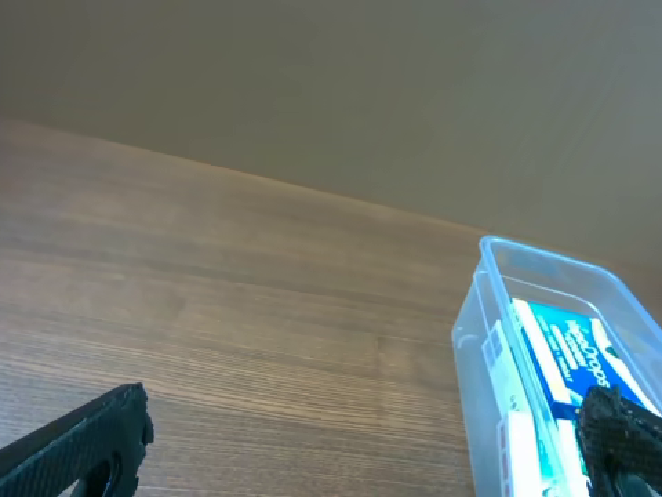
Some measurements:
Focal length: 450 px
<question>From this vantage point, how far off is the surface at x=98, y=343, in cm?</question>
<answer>31.6 centimetres</answer>
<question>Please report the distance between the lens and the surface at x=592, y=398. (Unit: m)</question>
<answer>0.087 metres</answer>
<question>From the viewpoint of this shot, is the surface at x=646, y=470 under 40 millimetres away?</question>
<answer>no</answer>
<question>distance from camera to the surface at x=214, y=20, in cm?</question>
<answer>50.5 centimetres</answer>
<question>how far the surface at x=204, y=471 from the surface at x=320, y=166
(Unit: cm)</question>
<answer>41.8 centimetres</answer>
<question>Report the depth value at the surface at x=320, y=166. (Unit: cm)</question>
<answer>59.8 centimetres</answer>
